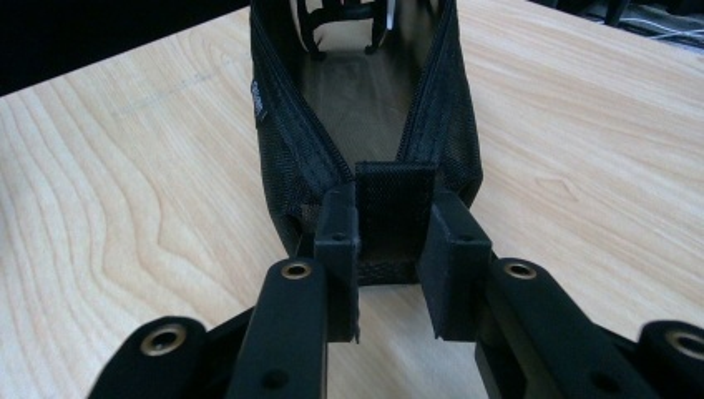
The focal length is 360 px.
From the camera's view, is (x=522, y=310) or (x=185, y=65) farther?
(x=185, y=65)

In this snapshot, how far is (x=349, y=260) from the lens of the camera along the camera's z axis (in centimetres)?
7.3

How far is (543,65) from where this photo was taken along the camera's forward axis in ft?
0.848

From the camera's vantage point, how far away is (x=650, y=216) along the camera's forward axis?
17.0 centimetres

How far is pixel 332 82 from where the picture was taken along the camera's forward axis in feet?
0.776

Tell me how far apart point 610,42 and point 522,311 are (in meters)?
0.308

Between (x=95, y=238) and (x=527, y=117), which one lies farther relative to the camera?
(x=527, y=117)

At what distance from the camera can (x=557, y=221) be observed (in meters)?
0.170

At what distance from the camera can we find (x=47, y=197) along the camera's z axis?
0.192 m

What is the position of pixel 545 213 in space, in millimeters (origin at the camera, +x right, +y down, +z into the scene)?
(94, 7, 174)

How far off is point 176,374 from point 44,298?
149 millimetres

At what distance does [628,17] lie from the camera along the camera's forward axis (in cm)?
154.4

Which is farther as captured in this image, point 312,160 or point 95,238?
point 95,238

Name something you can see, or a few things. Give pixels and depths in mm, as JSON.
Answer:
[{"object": "open pouch", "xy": [366, 100], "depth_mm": 223}]

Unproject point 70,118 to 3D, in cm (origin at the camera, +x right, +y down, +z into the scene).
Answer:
(-18.5, -5.3, 23.6)

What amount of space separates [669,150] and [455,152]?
0.583 ft

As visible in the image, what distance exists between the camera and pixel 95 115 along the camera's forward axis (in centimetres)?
23.8

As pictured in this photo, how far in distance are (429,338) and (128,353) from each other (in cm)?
10.9
